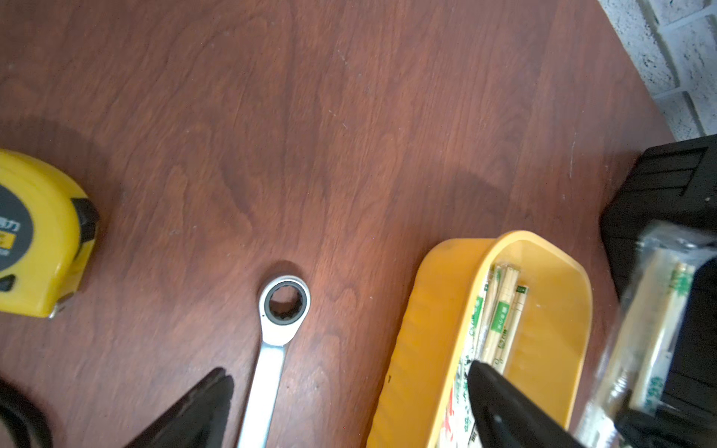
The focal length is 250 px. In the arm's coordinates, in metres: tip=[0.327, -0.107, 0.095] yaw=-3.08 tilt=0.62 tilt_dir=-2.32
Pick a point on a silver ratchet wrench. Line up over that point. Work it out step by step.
Silver ratchet wrench: pixel (275, 322)
Going straight down, the gripper lands at: (303, 306)
Gap right in the image: about -0.017 m
Gap up in the image: about -0.006 m
Image right, in the arm's axes = (cos(yaw), sin(yaw)) = (cos(-3.08), sin(-3.08)) = (-0.998, -0.062)
Image up, in the arm's axes = (-sin(yaw), cos(yaw)) = (0.062, -0.998)
Move = gap right * image right + gap up * image up = -0.017 * (-0.998, -0.062) + (-0.006) * (0.062, -0.998) = (0.017, 0.007) m
Target = tip + move = (0.327, -0.107) + (0.017, 0.007) = (0.344, -0.100) m
Length of the move = sqrt(0.017^2 + 0.007^2) = 0.018 m
Lined up before the move (within 0.02 m)? 0.018 < 0.02, so yes
